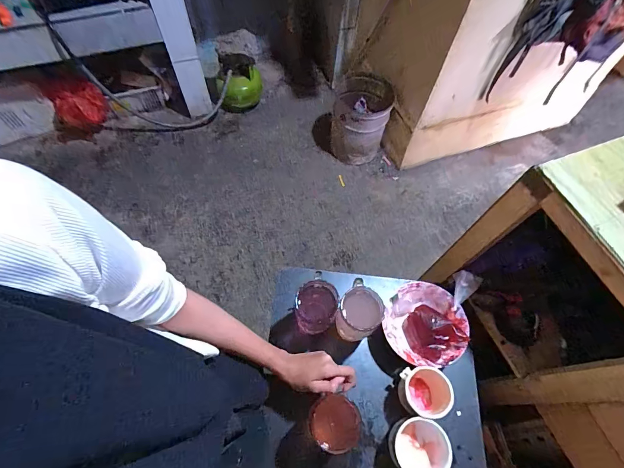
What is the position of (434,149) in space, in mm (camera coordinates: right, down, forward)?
(661, -459, 1810)

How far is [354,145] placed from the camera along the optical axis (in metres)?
1.639

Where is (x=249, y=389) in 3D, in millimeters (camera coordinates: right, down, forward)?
(-85, 211, 452)

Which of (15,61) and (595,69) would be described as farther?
(595,69)

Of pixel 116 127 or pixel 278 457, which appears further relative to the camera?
pixel 116 127

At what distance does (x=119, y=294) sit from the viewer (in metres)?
0.284

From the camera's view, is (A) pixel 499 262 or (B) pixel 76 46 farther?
(B) pixel 76 46

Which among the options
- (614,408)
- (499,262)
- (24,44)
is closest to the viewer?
(614,408)

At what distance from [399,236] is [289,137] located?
0.774m

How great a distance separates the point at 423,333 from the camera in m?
0.619

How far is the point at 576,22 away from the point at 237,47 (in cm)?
140.0

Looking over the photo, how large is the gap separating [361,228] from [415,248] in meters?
0.266

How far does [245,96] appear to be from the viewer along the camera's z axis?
168.2cm

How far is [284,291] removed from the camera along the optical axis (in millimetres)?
1425

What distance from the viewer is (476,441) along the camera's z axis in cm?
57.6

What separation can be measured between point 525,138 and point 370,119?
1006 mm

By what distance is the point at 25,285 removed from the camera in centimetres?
17.6

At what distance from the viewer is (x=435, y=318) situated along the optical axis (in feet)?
2.011

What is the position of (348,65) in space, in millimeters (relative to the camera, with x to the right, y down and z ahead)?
(216, -990, 1964)

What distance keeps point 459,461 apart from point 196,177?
1.517m

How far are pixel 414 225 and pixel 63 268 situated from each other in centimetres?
153.5

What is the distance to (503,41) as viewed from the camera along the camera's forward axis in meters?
1.307

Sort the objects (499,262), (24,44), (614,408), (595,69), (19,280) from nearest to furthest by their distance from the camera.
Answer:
(19,280) → (614,408) → (499,262) → (24,44) → (595,69)
